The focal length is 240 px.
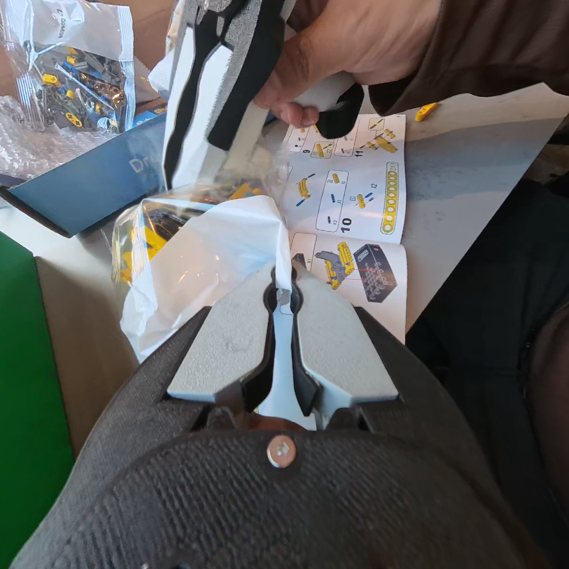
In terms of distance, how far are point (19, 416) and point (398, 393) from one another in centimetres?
18.6

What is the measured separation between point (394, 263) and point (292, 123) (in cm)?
12.2

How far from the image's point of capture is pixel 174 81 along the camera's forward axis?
0.155 metres

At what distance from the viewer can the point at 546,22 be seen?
131 millimetres

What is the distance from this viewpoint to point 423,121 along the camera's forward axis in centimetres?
26.0

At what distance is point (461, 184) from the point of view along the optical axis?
21.5 cm

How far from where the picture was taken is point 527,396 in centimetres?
22.5

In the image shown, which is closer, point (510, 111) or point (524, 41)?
point (524, 41)

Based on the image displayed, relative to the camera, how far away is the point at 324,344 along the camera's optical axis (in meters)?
0.079

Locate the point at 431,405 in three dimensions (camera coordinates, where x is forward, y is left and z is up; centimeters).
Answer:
(6.2, -3.8, -3.2)

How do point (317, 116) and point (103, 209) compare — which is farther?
point (103, 209)

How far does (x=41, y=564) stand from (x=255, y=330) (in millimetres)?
61

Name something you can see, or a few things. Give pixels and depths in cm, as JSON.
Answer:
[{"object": "pale tabletop", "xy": [461, 160], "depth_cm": 22.9}, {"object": "dark blue cardboard box", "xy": [92, 188], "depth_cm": 20.6}, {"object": "open instruction booklet", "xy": [363, 197], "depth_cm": 20.4}]

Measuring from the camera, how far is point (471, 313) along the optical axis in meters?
0.270

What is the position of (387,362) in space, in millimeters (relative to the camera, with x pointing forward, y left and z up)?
(73, -31, -24)

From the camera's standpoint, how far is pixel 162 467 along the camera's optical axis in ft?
0.155

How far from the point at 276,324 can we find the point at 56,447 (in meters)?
0.144

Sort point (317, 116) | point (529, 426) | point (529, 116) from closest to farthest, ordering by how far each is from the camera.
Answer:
1. point (317, 116)
2. point (529, 426)
3. point (529, 116)
